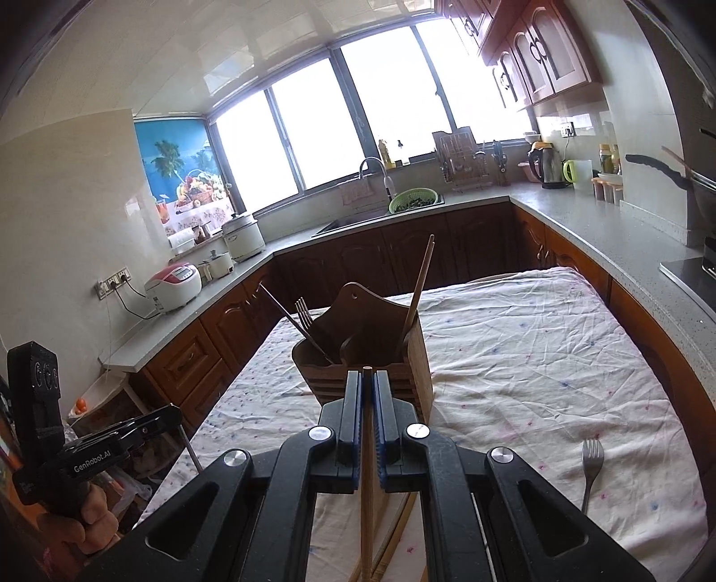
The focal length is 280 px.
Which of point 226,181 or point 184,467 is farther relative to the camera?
point 226,181

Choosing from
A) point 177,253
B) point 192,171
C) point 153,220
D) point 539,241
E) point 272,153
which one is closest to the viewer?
point 539,241

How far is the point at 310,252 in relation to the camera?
159.8cm

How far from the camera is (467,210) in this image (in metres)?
1.265

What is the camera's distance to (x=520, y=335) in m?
0.408

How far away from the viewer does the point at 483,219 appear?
49.54 inches

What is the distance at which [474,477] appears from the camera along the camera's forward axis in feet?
0.206

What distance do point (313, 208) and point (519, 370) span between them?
201.0cm

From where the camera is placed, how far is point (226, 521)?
44mm

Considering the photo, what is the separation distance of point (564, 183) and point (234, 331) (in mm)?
1888

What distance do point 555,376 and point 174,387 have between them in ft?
4.024

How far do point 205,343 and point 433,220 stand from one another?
1.265 metres

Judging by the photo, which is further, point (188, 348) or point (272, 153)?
point (272, 153)

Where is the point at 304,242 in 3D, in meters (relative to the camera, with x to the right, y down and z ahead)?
(-0.350, -0.384, 1.583)

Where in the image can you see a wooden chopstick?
(367,497)

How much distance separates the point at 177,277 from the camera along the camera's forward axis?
1.155 meters

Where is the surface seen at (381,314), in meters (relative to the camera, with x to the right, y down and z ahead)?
(0.021, 0.008, 0.327)

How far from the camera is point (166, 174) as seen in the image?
5.022 ft
